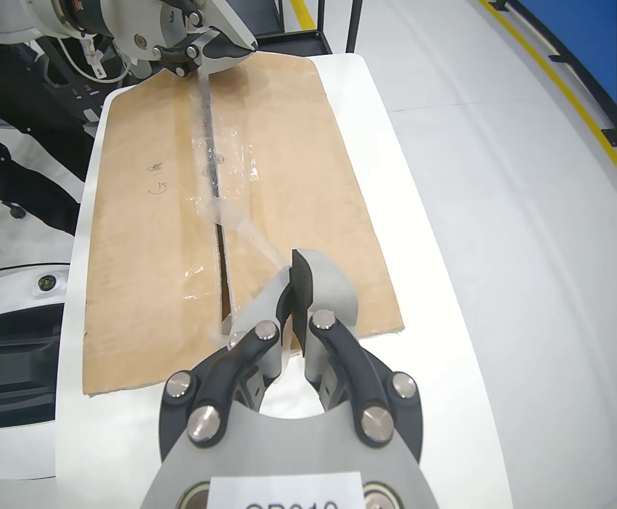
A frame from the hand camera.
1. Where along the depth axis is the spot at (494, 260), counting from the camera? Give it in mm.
989 mm
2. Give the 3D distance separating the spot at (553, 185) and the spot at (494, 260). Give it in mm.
609 mm
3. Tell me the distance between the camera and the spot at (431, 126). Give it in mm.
1198 mm
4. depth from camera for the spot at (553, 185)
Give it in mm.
1101 mm
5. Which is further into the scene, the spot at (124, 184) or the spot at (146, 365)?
the spot at (124, 184)
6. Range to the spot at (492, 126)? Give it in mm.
1211 mm
